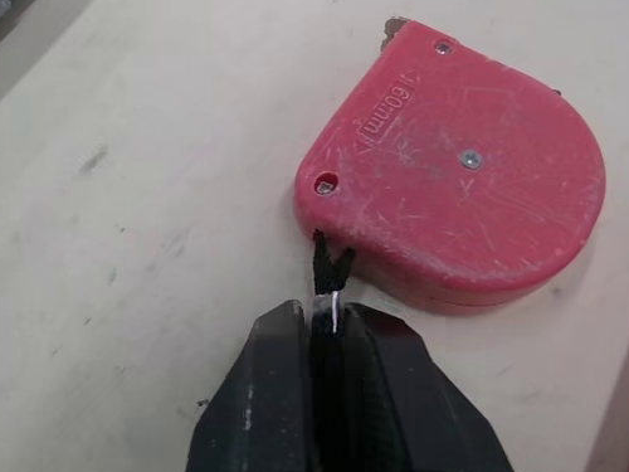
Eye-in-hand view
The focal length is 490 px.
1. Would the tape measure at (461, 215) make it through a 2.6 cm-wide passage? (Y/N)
N
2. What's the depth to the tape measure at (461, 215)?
approx. 9.4 cm
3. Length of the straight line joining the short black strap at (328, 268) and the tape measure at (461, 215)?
approx. 2.7 cm
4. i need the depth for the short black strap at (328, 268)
approx. 9.9 cm
